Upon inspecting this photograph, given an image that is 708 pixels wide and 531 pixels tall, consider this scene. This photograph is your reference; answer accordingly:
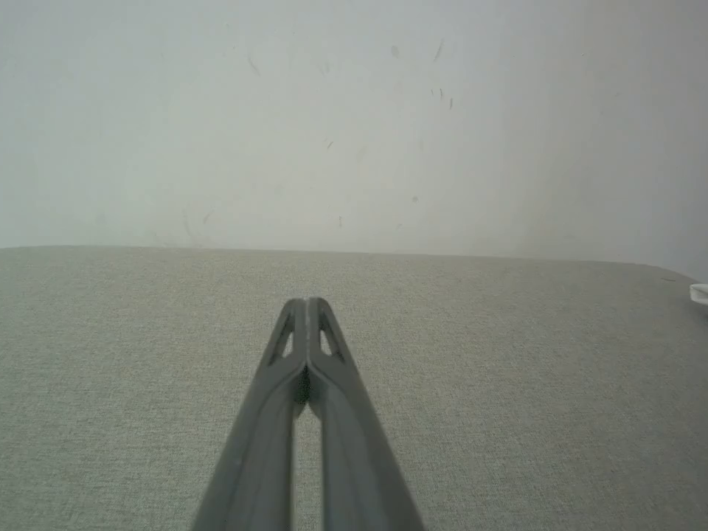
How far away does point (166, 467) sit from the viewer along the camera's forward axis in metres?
0.20

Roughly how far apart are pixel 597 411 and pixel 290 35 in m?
0.54

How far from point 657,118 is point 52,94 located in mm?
953

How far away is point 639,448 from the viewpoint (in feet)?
0.83

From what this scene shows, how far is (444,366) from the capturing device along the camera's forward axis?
0.978 ft

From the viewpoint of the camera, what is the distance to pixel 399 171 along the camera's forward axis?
0.60 meters

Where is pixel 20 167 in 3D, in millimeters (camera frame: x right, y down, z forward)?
(-533, -157, 516)

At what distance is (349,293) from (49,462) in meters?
0.27

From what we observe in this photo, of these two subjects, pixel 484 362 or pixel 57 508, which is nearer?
pixel 57 508

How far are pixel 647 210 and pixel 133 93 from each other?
90.9 centimetres

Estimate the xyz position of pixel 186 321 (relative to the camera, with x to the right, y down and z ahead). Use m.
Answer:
(-0.149, 0.050, 0.310)

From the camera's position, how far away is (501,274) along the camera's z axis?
0.46 meters

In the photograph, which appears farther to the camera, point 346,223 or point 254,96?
point 346,223

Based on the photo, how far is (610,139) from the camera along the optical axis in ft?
2.06

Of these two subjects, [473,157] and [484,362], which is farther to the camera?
[473,157]

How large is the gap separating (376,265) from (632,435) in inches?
10.91

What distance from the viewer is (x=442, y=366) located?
29.6cm

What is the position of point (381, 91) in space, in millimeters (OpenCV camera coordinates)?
(41, -259, 537)

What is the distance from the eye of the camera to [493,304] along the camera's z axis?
0.39 meters

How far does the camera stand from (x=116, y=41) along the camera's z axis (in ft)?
1.49

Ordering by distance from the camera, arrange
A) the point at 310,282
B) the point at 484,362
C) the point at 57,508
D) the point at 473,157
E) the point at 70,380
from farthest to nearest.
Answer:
the point at 473,157, the point at 310,282, the point at 484,362, the point at 70,380, the point at 57,508

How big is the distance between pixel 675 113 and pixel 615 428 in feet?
2.03

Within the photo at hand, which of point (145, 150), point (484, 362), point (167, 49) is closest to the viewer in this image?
point (484, 362)
